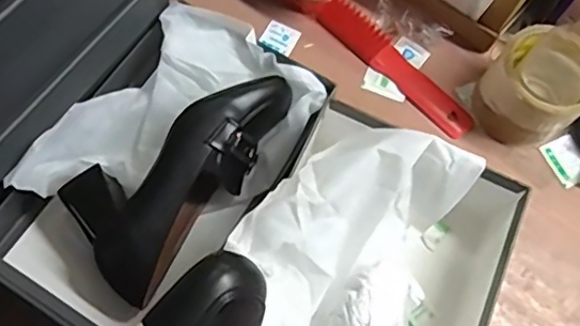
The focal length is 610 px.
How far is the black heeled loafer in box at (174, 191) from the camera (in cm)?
53.1
